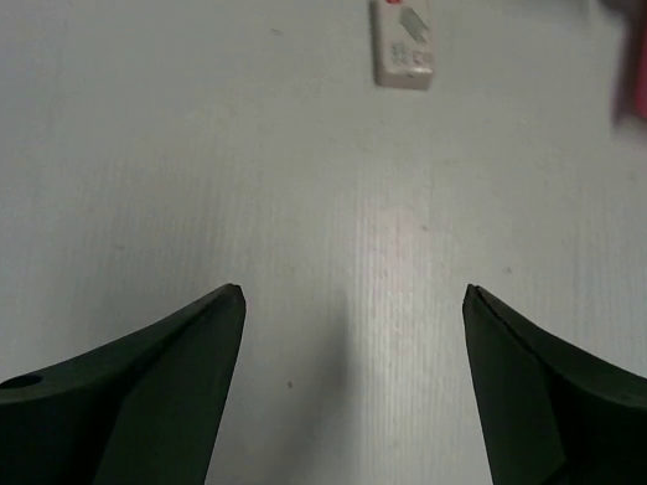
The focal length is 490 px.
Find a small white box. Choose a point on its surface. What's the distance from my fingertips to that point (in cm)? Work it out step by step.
Where the fingertips would meet: at (352, 298), depth ≈ 14.9 cm
Small white box: at (402, 25), depth ≈ 26.9 cm
Ahead = object depth − fingertip depth = 26.9 − 14.9 = 12.0 cm
Right of the fingertips ≈ 2.2 cm
Down from the fingertips ≈ -13.8 cm
Distance = √(ahead² + right² + down²) = √(12.0² + 2.2² + (-13.8)²) = 18.4 cm
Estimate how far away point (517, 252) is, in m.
0.277
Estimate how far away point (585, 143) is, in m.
0.294
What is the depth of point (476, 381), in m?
0.135
